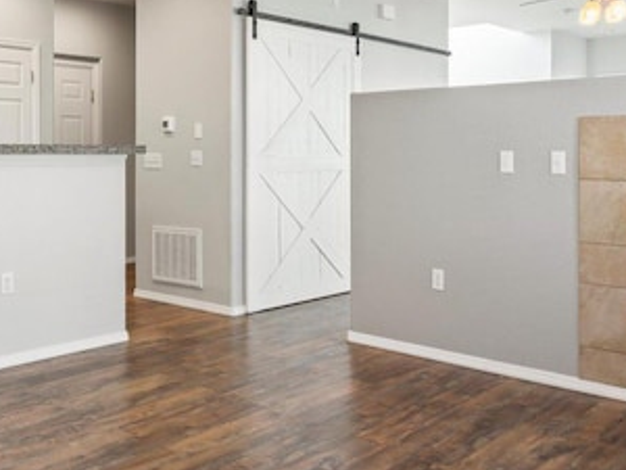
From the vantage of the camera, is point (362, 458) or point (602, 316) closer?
point (362, 458)

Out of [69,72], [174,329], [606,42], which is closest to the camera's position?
[174,329]

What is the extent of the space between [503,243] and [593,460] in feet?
4.52

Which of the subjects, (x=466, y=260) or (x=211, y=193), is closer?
(x=466, y=260)

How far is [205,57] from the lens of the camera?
5.64 metres

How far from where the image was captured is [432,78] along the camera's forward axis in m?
7.77

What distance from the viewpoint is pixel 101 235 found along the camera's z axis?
467cm

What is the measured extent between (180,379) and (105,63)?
16.1ft

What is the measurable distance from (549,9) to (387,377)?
6.12 meters

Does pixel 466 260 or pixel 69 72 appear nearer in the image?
pixel 466 260

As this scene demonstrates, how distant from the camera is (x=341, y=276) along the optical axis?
6621 mm

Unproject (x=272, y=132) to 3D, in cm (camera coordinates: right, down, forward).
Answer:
(-32, -81, 586)

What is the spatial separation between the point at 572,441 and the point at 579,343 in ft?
2.59

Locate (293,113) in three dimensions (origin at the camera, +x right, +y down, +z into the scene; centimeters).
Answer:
(-16, -99, 604)

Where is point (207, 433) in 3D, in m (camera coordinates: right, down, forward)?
(-0.46, 0.84, 3.32)

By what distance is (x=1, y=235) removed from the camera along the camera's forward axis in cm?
418

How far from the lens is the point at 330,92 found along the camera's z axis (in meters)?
6.39

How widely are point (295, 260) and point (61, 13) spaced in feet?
12.2

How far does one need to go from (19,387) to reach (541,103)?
3.09 metres

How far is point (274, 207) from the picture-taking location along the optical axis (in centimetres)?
592

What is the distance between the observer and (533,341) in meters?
4.15

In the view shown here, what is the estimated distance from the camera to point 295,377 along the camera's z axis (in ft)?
13.7

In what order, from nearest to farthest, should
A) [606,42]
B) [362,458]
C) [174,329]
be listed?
[362,458] → [174,329] → [606,42]
